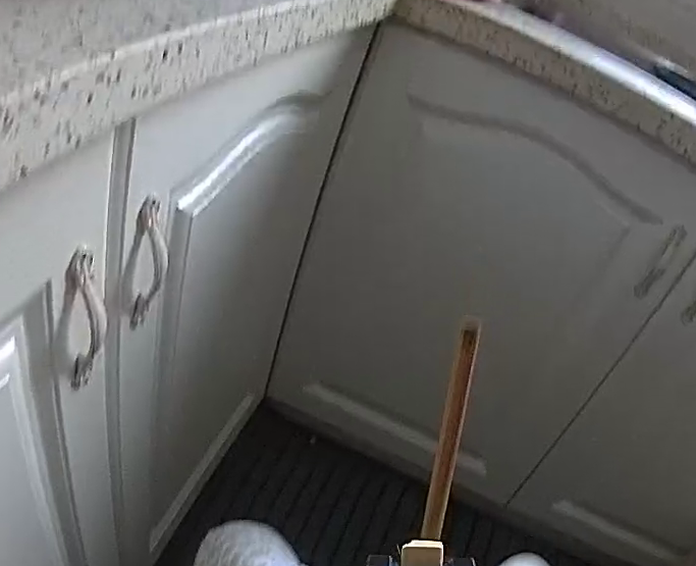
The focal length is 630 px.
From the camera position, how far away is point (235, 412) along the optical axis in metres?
0.930

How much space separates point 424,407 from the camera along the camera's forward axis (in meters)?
0.959

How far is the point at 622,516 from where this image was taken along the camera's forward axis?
0.919 meters

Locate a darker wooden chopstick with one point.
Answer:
(452,434)

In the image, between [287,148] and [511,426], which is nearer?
[287,148]

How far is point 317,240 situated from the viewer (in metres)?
0.874

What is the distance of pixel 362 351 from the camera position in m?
0.946

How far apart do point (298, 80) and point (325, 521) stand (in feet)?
2.236

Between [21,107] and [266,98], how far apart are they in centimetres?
30.7

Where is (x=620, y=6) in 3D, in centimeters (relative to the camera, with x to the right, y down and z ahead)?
(48.7, -55.6, 104.3)

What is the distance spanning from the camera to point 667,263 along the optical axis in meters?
0.699

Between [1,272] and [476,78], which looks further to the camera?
[476,78]

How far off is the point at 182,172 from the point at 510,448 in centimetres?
70.7

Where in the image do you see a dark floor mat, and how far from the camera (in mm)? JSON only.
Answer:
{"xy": [320, 476], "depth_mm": 1007}

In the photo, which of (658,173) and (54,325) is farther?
(658,173)

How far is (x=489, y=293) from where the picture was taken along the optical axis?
2.679 ft

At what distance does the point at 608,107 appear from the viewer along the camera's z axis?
0.623m

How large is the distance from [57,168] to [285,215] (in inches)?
17.75

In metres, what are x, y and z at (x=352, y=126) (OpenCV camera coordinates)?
(0.002, -0.196, 0.770)
